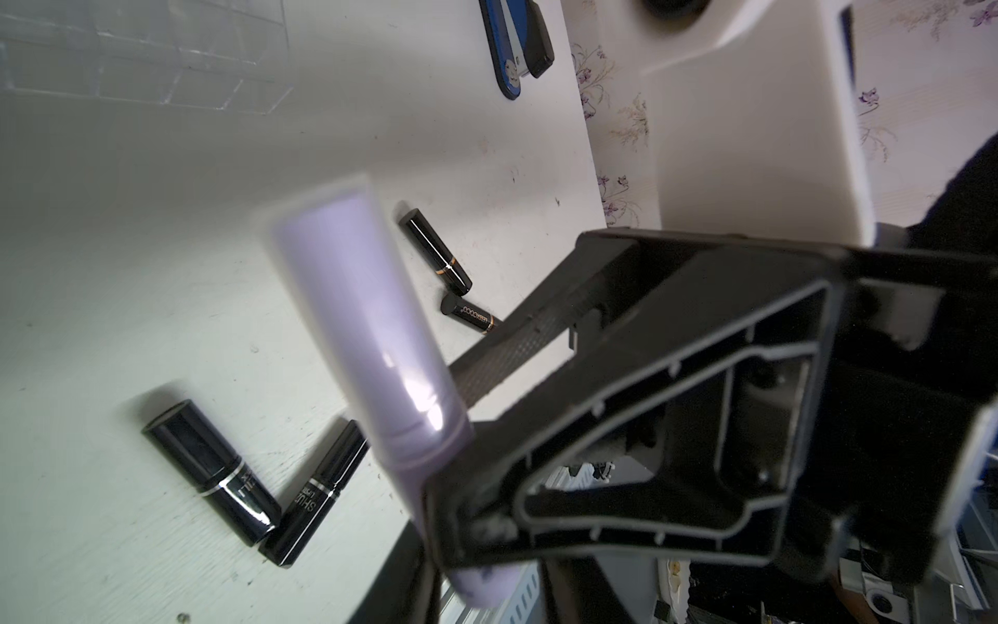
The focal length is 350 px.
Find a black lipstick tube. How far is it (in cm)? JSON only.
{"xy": [421, 232], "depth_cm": 27.5}
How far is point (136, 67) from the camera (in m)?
0.167
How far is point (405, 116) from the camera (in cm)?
29.3
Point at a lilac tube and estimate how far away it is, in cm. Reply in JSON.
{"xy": [403, 438], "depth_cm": 6.9}
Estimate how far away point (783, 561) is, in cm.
7.8
